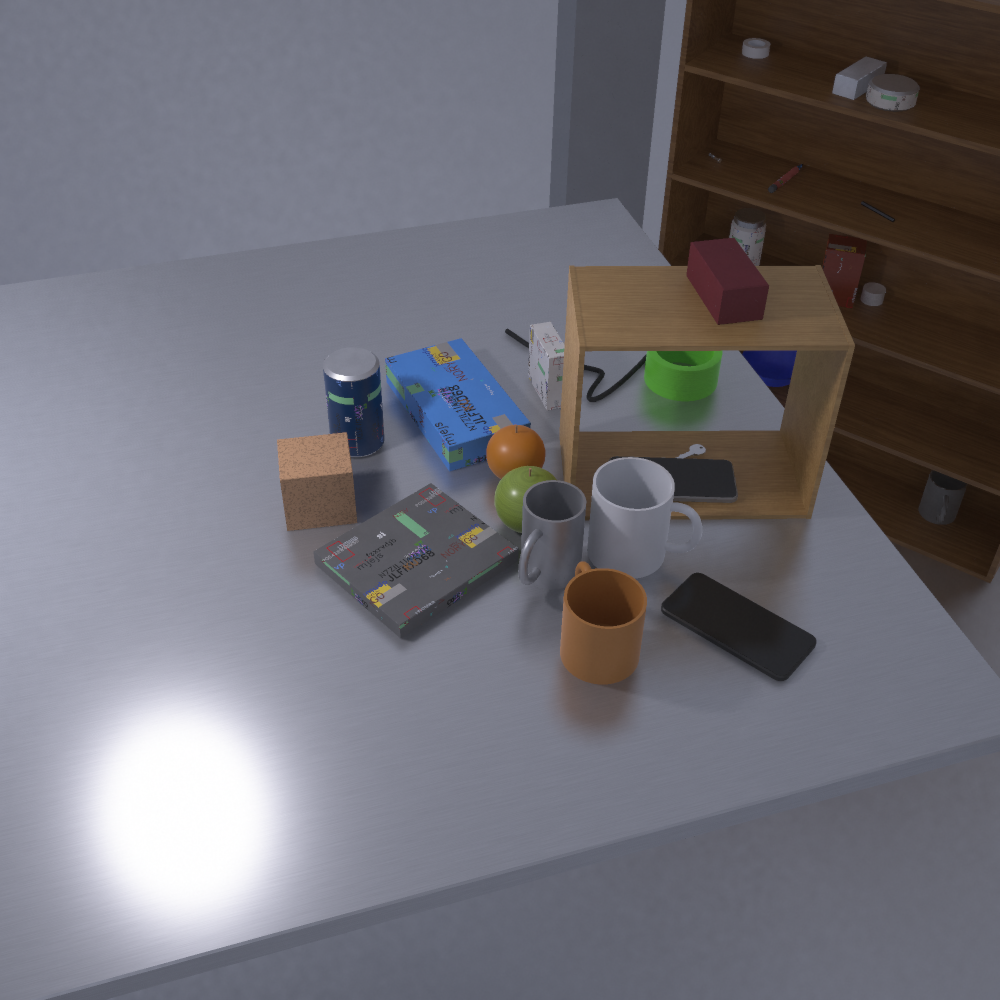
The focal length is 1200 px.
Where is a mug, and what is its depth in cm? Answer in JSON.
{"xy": [602, 607], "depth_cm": 123.7}
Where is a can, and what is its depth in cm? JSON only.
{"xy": [355, 399], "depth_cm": 139.3}
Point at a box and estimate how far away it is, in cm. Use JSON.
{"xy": [452, 400], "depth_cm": 147.9}
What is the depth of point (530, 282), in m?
1.759
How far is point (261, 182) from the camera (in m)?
3.696
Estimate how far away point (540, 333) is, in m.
1.515
